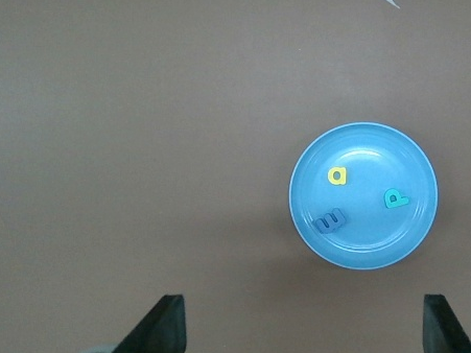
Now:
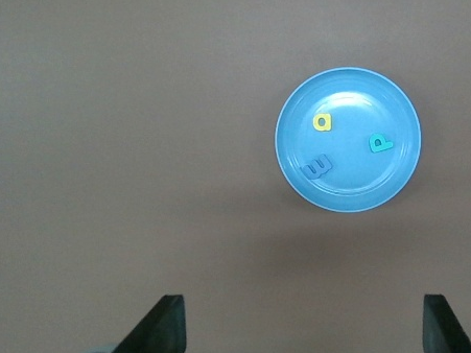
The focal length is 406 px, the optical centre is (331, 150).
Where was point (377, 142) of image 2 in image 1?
[392, 198]
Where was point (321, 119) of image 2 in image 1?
[336, 173]
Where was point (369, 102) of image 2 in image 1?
[385, 157]
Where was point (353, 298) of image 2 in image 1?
out of view
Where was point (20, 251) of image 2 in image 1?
[17, 298]
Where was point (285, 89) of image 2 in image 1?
[301, 141]
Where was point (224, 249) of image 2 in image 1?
[230, 303]
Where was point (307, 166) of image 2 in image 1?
[320, 220]
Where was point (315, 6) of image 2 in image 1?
[334, 61]
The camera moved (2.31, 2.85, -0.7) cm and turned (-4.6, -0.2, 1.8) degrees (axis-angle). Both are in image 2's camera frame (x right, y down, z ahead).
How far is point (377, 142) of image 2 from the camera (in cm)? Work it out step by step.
Match in image 1: (392, 198)
Lens distortion: small
Without the rotation = (392, 198) rotated by (4.6, 0.2, -1.8) degrees = (394, 163)
Parallax in y = 163 − 142 = 21 px
Pixels from centre = 163 − 150 = 13 px
Depth = (focal length × move down − pixels from centre × move ahead) / parallax = (406 × 2.85 − 13 × (-0.7)) / 21 = (1157.1 − (-9.1)) / 21 = 1166.2 / 21 = 55.5 cm
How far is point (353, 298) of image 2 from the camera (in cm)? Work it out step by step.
Match in image 1: out of view, so can't triangulate
Depth by eye ≈ 59.8 cm
